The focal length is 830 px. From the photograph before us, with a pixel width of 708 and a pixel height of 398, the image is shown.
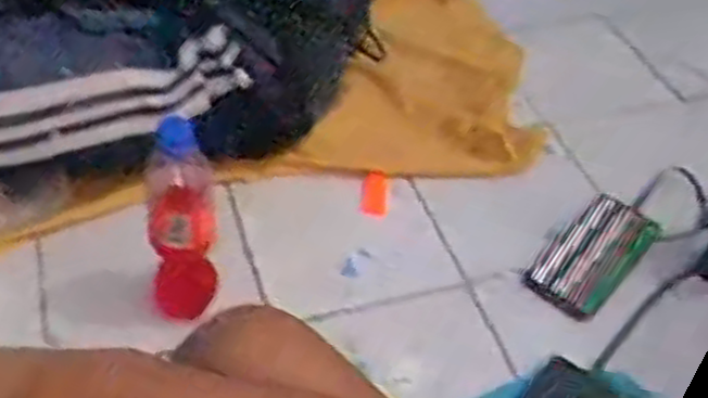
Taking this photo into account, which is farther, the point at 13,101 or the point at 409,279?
the point at 409,279

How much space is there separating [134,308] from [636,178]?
2.160 feet

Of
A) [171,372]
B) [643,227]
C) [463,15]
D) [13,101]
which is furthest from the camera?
[463,15]

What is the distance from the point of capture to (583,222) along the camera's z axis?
906mm

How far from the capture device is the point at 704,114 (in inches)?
42.12

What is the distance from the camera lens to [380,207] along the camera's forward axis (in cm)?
89.0

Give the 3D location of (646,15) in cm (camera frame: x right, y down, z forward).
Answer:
(46.4, -29.1, 132.5)

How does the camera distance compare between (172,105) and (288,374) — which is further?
(172,105)

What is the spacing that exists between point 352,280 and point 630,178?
18.40 inches

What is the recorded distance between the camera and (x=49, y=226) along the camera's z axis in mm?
823

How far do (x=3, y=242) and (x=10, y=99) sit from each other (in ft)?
0.556

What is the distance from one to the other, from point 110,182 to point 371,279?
277 mm

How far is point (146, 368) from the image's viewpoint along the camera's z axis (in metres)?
0.524

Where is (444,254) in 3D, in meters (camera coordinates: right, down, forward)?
(0.096, 0.058, 0.876)

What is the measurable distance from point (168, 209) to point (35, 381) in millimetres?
187

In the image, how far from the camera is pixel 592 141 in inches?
41.16

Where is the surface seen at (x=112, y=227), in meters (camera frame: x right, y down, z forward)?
(-0.248, 0.029, 0.845)

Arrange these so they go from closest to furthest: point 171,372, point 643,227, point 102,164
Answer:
point 171,372 < point 102,164 < point 643,227

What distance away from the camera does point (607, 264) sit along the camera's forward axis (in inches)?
34.09

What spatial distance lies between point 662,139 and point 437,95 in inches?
11.86

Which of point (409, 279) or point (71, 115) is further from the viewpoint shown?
point (409, 279)

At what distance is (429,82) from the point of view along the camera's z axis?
101.2cm

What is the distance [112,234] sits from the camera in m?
0.849
